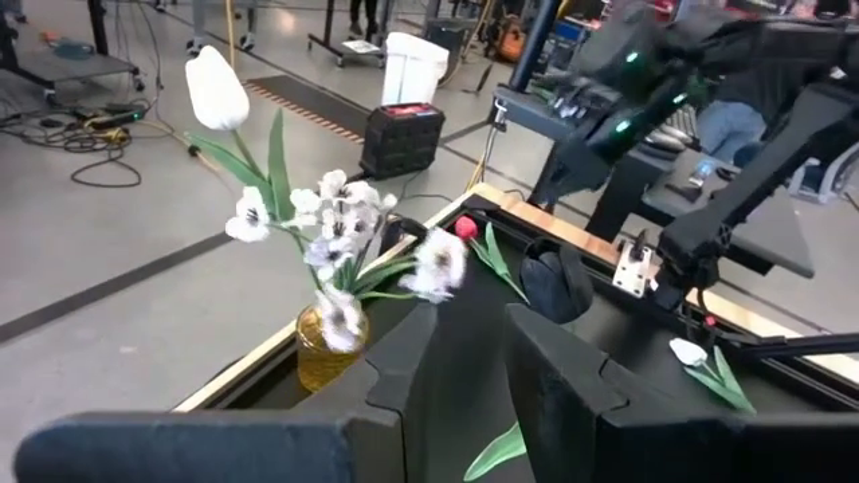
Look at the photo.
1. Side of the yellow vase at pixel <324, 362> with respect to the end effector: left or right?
left
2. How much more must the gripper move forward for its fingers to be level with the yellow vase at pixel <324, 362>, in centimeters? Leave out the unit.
26.2
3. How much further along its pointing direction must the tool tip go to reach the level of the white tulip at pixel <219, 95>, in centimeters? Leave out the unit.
18.9
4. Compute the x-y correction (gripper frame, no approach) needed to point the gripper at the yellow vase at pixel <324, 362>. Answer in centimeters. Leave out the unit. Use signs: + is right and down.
(-11.8, 19.6)
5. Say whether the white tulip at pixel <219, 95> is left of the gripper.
yes
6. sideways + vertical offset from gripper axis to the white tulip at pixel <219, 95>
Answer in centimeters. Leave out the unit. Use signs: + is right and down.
(-14.5, -5.1)
